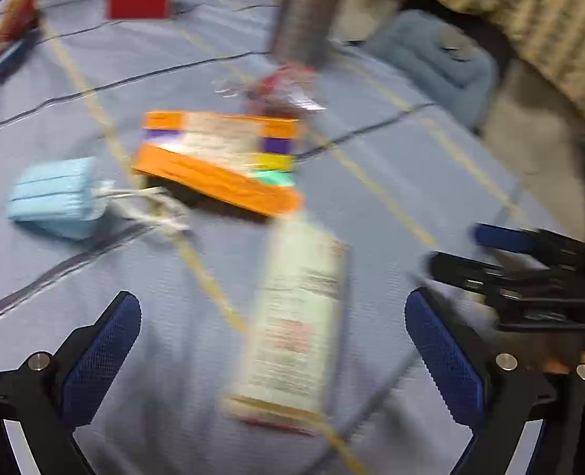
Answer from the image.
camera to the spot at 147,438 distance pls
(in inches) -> It's 5 inches away.
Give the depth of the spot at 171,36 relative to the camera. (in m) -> Close to 0.32 meters.
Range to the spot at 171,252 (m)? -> That's 0.18 meters.
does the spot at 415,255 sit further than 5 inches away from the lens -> yes
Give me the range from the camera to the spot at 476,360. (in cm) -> It's about 7 centimeters away.
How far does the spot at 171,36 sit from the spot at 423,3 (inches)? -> Roughly 36 inches.
